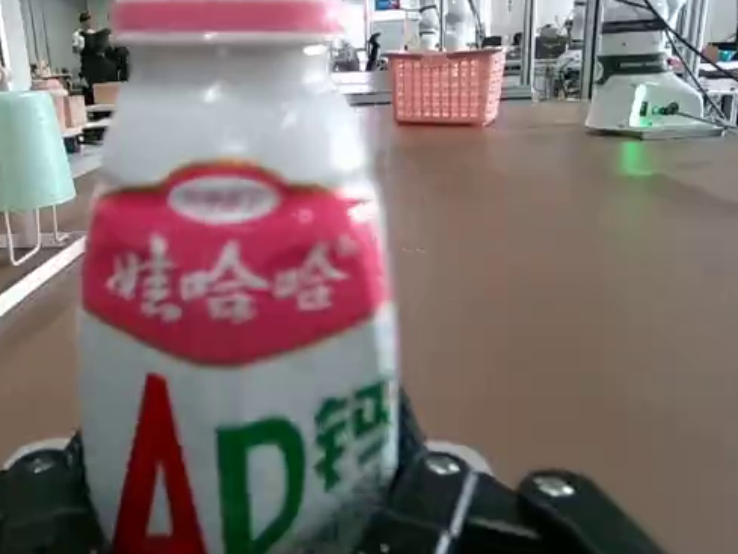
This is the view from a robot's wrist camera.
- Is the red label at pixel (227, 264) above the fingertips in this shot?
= yes
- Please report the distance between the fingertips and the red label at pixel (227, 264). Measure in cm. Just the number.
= 9.0
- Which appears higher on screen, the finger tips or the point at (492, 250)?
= the point at (492, 250)
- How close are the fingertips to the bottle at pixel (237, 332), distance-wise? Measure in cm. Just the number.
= 8.5
